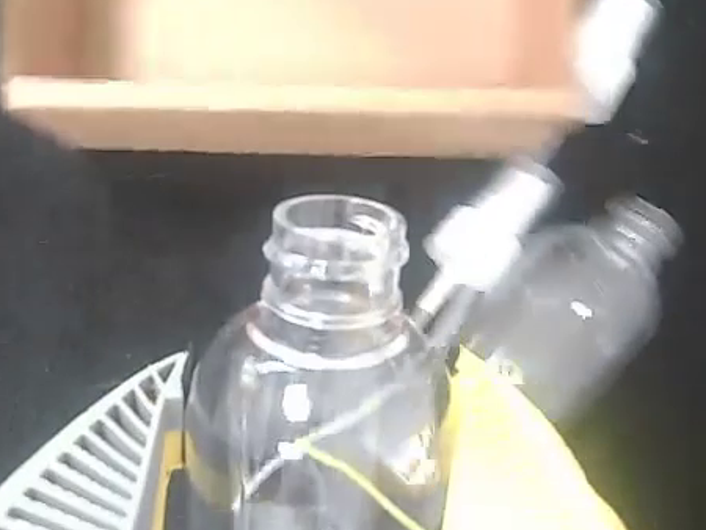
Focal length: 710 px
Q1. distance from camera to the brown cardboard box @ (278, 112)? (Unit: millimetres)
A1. about 193mm

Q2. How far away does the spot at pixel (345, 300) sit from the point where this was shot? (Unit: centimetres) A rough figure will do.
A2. about 11cm

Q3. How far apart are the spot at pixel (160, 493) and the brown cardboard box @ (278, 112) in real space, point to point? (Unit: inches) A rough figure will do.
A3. about 5in

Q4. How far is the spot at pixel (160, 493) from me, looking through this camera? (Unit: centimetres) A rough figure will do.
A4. about 10cm

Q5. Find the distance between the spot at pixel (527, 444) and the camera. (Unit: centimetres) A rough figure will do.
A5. about 11cm

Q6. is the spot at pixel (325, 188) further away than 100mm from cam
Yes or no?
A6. yes

